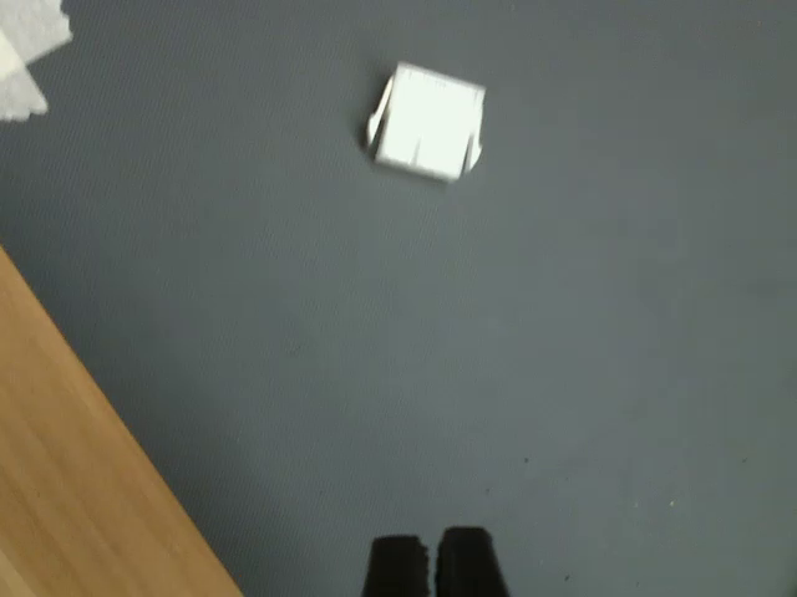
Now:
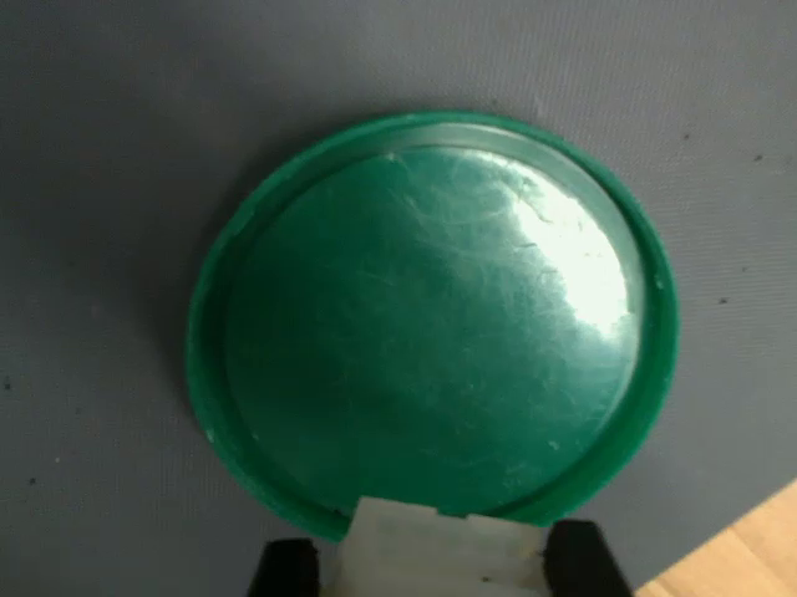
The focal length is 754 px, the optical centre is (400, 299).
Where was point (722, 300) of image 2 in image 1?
out of view
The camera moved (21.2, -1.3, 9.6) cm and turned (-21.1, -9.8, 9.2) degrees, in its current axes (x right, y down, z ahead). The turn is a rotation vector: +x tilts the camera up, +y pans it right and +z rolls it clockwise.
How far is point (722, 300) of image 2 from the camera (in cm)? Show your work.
Same point in image 1: out of view, so can't triangulate
Depth by eye ≈ 14.5 cm
